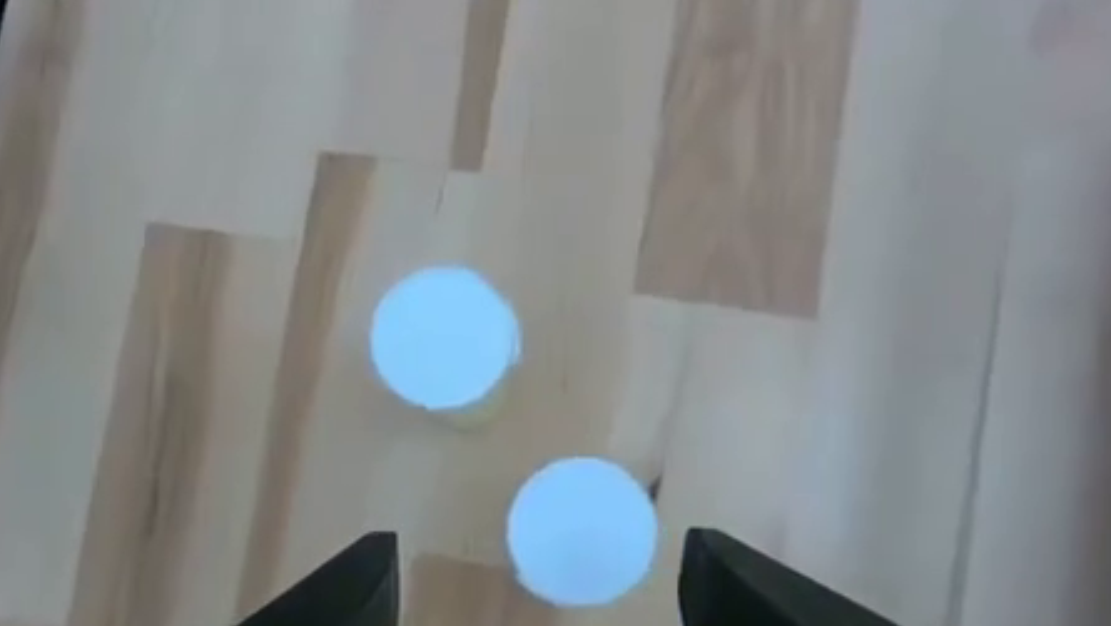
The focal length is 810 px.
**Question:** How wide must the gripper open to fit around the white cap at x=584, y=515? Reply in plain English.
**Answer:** 0.025 m

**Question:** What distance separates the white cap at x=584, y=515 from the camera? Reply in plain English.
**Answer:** Maybe 0.142 m.

